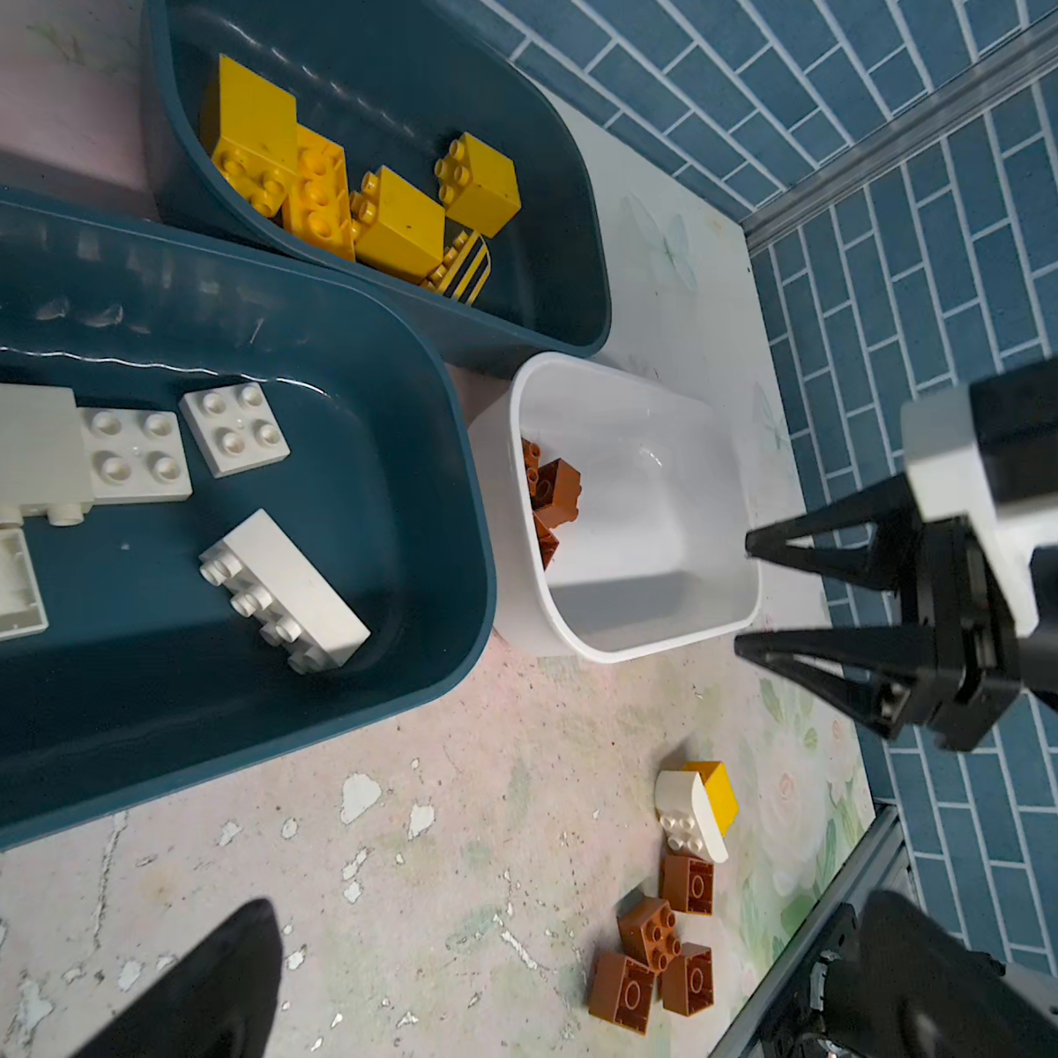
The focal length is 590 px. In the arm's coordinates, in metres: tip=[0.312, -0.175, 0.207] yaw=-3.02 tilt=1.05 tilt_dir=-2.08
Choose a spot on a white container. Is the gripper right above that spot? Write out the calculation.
White container: at (652, 582)
Going straight down, the gripper lands at: (186, 841)
Gap right in the picture ≈ 0.293 m
Gap up in the picture ≈ 0.156 m
Picture right, in the arm's axes = (cos(yaw), sin(yaw)) = (cos(-3.02), sin(-3.02)) = (-0.993, -0.121)
Picture up, in the arm's axes = (-sin(yaw), cos(yaw)) = (0.121, -0.993)
Move = gap right × picture right + gap up × picture up = 0.293 × (-0.993, -0.121) + 0.156 × (0.121, -0.993) = (-0.272, -0.190) m
New position = tip + move = (0.312, -0.175) + (-0.272, -0.190) = (0.040, -0.365) m
Length of the move = √((-0.272)² + (-0.190)²) = 0.332 m
Lined up (within 0.02 m)? 0.332 ≥ 0.02, so no
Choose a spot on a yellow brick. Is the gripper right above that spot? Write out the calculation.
Yellow brick: at (476, 170)
Going straight down, the gripper lands at: (186, 841)
Gap right in the picture ≈ 0.081 m
Gap up in the picture ≈ 0.343 m
Picture right, in the arm's axes = (cos(yaw), sin(yaw)) = (cos(-3.02), sin(-3.02)) = (-0.993, -0.121)
Picture up, in the arm's axes = (-sin(yaw), cos(yaw)) = (0.121, -0.993)
Move = gap right × picture right + gap up × picture up = 0.081 × (-0.993, -0.121) + 0.343 × (0.121, -0.993) = (-0.039, -0.350) m
New position = tip + move = (0.312, -0.175) + (-0.039, -0.350) = (0.273, -0.525) m
Length of the move = √((-0.039)² + (-0.350)²) = 0.352 m
Lined up (within 0.02 m)? 0.352 ≥ 0.02, so no
